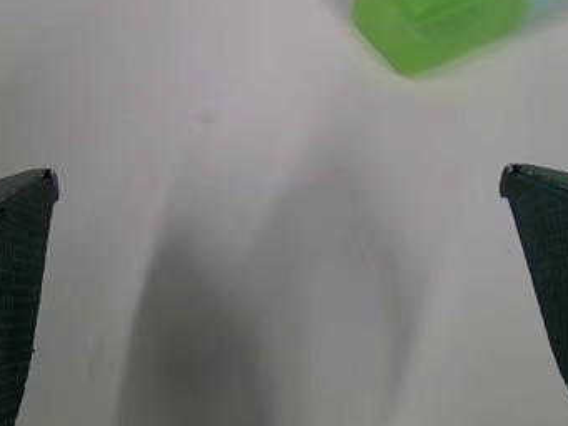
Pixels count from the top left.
Need the closer of pixel (x=543, y=210) and pixel (x=362, y=365) to the camera. Answer in JSON.
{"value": "pixel (x=543, y=210)"}
what is distance between pixel (x=362, y=365) and pixel (x=347, y=318)
In m, please. Answer in JSON.
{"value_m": 0.01}
What's the distance to pixel (x=375, y=376) from the camera position? In m, please. Answer in JSON.
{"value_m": 0.13}
